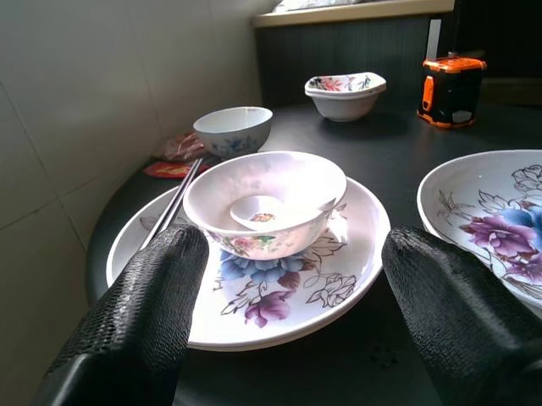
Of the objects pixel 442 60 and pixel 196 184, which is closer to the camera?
pixel 196 184

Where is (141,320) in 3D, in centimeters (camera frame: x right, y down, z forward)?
(-2.4, 2.1, 6.2)

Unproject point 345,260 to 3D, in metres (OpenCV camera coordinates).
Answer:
(0.055, 0.045, 0.266)

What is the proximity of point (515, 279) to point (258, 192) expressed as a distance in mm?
214

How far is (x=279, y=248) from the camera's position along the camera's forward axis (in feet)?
0.809

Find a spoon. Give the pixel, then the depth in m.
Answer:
(258,211), 0.325 m

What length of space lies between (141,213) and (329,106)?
1.175 feet

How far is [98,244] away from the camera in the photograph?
344mm

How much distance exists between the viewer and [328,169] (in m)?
0.299

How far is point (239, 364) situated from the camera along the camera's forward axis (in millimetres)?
210

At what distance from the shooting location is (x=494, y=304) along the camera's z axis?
0.206ft

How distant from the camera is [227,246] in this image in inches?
10.08

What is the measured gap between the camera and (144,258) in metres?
0.077

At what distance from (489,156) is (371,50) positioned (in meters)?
0.430

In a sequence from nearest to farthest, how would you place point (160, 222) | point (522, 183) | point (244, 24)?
point (160, 222) → point (522, 183) → point (244, 24)

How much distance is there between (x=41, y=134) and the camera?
390 mm

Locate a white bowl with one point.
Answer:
(267, 191)

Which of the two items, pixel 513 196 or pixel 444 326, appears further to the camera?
pixel 513 196

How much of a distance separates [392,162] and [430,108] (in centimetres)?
16.0
